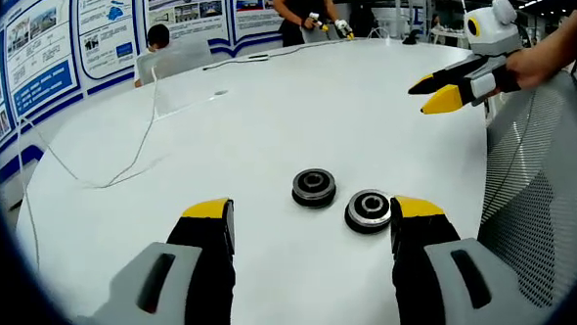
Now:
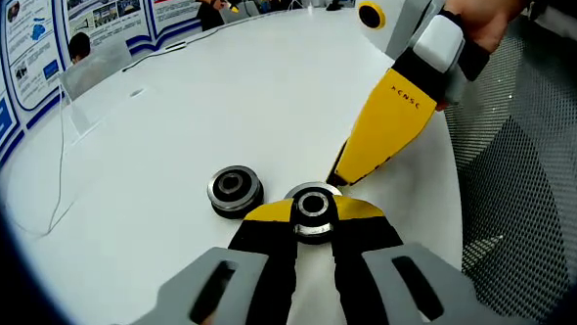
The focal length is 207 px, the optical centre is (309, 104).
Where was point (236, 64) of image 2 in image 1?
[319, 85]
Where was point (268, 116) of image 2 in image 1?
[346, 135]
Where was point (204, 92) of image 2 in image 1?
[290, 105]
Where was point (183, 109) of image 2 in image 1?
[269, 115]
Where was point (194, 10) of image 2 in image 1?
[275, 24]
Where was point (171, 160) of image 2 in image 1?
[257, 154]
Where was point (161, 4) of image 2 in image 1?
[243, 13]
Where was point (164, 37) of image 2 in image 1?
[244, 44]
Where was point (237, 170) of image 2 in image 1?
[319, 172]
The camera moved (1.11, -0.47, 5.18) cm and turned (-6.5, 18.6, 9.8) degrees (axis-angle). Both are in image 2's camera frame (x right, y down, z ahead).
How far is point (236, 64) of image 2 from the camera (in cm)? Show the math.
In image 1: (319, 85)
Lens distortion: small
With the camera's turn undone = (319, 85) rotated by (6.5, -18.6, -9.8) degrees = (244, 64)
Shift in x = 244 − 236 = 8 px, too small to triangulate
Estimated depth ≈ 44.4 cm
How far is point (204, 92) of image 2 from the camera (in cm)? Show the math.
In image 1: (290, 105)
Lens distortion: too large to triangulate
Estimated depth ≈ 33.1 cm
